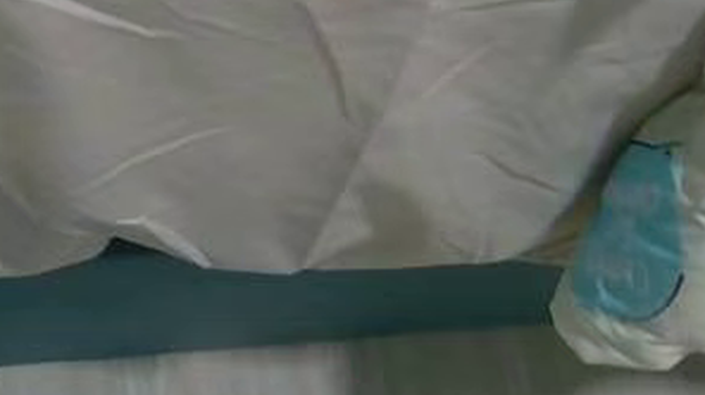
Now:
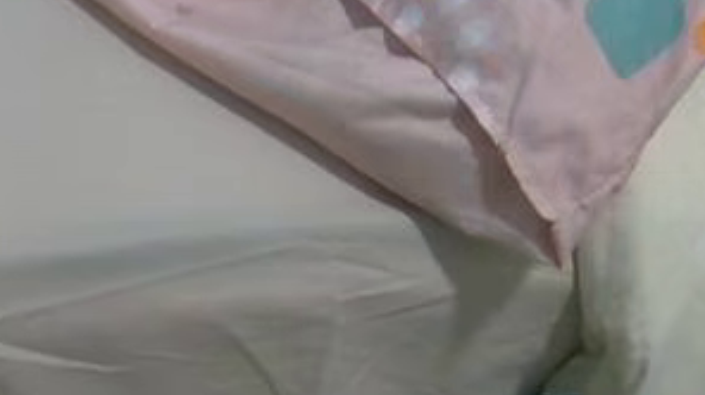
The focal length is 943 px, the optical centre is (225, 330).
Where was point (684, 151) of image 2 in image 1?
out of view
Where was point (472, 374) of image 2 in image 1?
[567, 99]
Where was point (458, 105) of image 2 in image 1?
out of view
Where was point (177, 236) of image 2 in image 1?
out of view
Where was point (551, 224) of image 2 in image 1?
out of view
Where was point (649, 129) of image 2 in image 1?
out of view
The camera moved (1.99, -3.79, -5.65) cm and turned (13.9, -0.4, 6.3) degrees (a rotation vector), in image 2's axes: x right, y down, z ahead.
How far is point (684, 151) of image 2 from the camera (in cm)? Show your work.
In image 1: out of view, so can't triangulate
Depth by eye ≈ 43.8 cm
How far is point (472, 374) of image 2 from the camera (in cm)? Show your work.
In image 1: (567, 99)
Lens distortion: small
With the camera's turn undone = (567, 99) rotated by (-13.9, 0.4, -6.3) degrees = (549, 296)
Parallax in y = 296 − 374 = -78 px
Pixels from centre = 296 − 330 = -34 px
Depth = (focal length × move down − pixels from centre × move ahead) / parallax = (943 × (-3.79) − (-34) × (-5.65)) / (-78) = (-3573.97 − 192.1) / (-78) = -3766.07 / (-78) = 48.3 cm
